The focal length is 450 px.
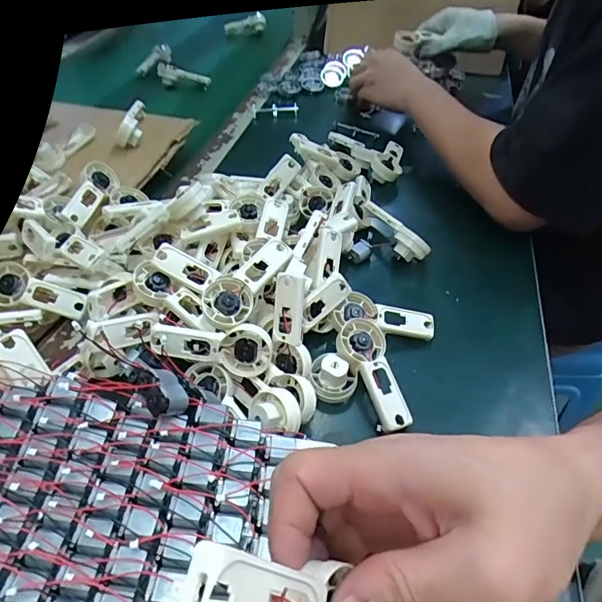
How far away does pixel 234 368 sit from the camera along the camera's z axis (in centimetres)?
34.9

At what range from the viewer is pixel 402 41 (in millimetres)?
659

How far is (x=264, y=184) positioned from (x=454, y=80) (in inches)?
16.47

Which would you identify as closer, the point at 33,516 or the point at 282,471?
the point at 282,471

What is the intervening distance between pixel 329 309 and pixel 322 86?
490mm

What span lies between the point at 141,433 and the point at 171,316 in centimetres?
11.2

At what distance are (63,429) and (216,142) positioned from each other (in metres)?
0.47

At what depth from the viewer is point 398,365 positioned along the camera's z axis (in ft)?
1.29

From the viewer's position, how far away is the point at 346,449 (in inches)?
6.85

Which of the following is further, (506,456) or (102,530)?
(102,530)

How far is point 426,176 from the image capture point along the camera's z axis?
0.60 m

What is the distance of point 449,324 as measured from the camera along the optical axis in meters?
0.43

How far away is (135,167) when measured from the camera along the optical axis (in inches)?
21.71

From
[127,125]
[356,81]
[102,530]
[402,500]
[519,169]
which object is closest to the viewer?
[402,500]

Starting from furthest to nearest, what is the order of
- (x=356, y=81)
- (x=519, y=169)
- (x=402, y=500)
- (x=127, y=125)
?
(x=356, y=81) > (x=127, y=125) > (x=519, y=169) > (x=402, y=500)

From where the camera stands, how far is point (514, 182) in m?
0.46

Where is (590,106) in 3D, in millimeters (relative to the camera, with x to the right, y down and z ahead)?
(250, -168, 387)

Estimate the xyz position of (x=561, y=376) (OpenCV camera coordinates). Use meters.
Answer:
(0.449, 0.130, 0.770)

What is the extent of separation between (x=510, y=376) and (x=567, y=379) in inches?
18.26

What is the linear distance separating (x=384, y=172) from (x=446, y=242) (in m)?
0.14

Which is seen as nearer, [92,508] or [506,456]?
[506,456]

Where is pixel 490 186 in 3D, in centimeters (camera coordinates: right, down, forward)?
(20.3, -12.2, 48.0)

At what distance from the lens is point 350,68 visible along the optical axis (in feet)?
2.42
